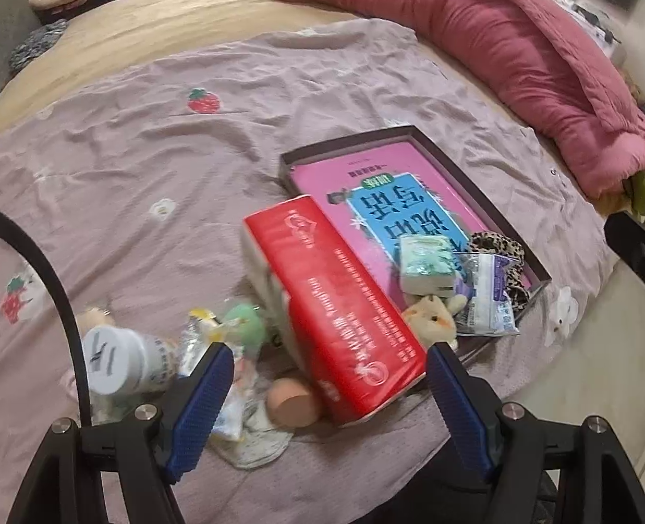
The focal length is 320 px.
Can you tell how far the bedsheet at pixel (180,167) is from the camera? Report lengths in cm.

around 39.2 centimetres

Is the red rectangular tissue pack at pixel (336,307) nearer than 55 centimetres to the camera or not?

yes

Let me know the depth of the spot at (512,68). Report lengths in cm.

around 54.7 centimetres

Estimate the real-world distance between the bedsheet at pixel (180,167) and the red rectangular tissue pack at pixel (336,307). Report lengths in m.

around 0.309 metres

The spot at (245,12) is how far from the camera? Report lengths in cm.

around 76.0 centimetres

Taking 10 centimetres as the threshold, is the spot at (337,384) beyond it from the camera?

yes

